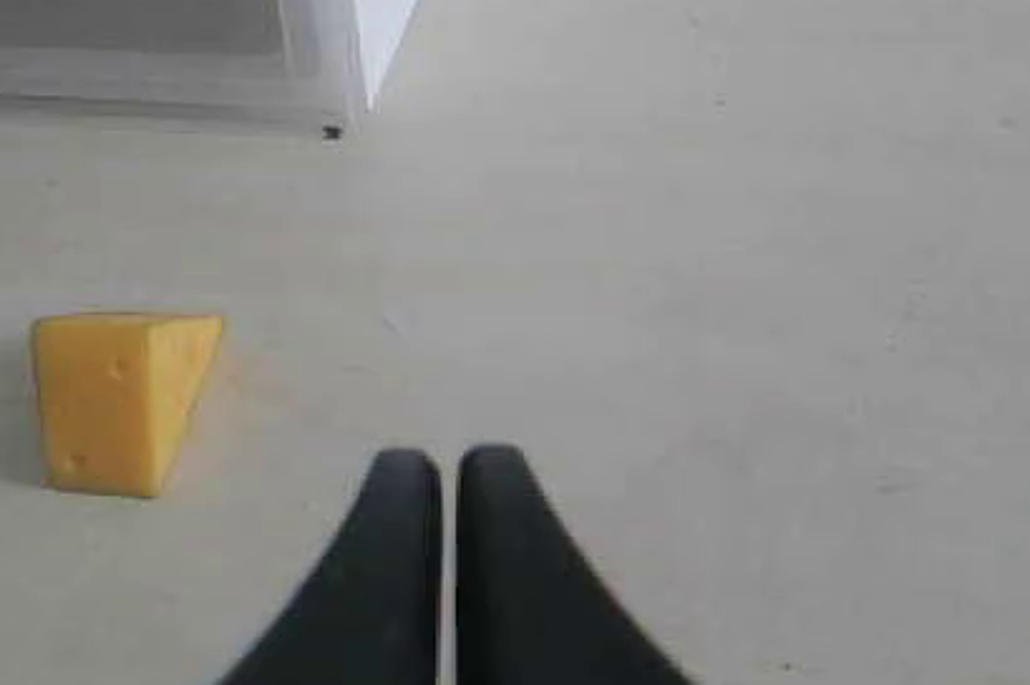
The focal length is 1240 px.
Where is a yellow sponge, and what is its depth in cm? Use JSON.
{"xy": [124, 391], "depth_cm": 33.8}
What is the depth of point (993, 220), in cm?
40.6
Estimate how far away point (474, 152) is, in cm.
46.1
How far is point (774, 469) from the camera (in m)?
0.332
